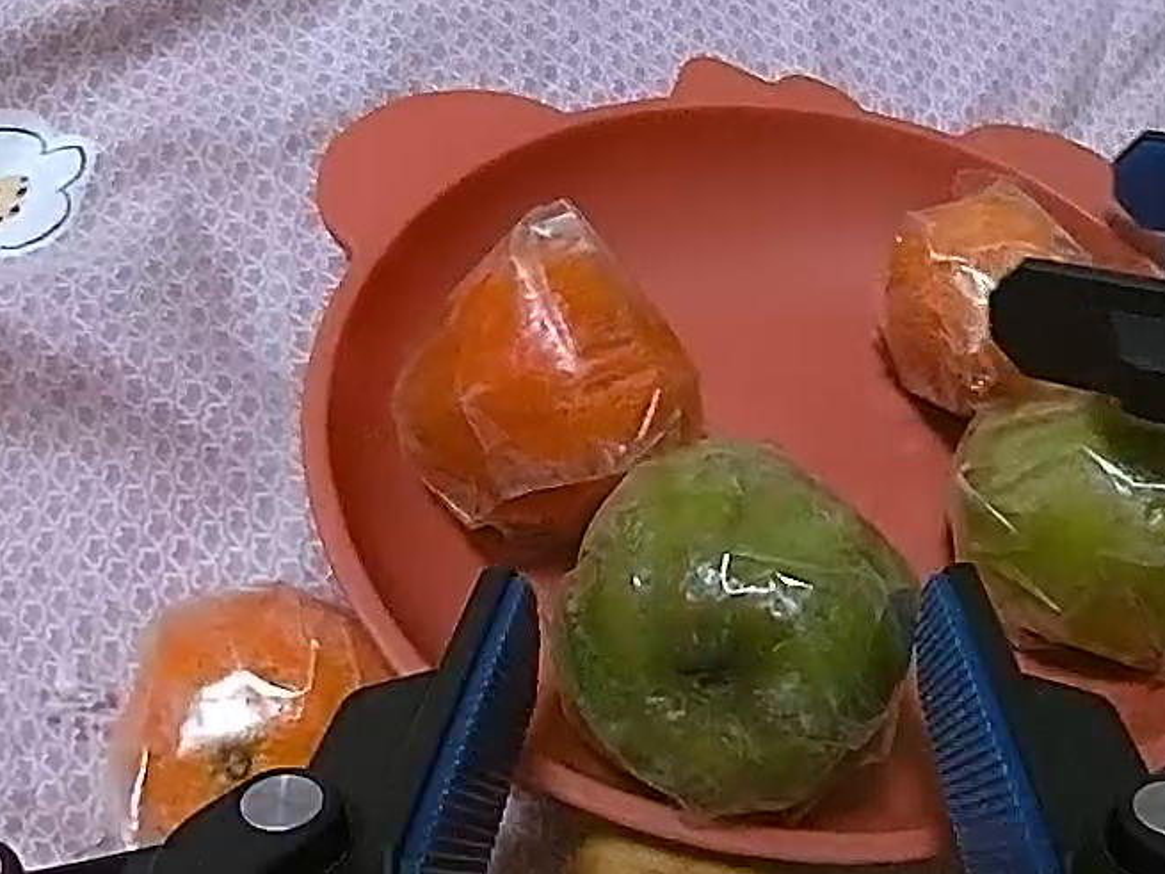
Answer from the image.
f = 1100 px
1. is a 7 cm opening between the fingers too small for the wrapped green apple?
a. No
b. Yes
a. No
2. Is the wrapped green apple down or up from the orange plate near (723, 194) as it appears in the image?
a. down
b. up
a. down
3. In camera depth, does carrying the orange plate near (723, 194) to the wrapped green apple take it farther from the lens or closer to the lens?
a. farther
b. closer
b. closer
